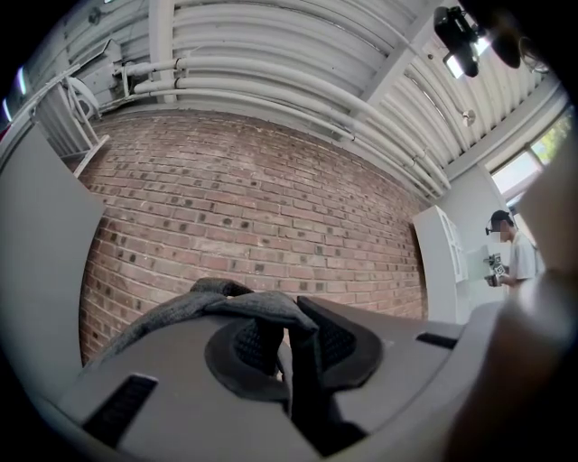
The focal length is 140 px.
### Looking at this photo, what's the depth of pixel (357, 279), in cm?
66.8cm or so.

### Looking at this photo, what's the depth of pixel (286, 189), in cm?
73.5cm or so.

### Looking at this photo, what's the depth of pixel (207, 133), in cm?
72.6cm or so.

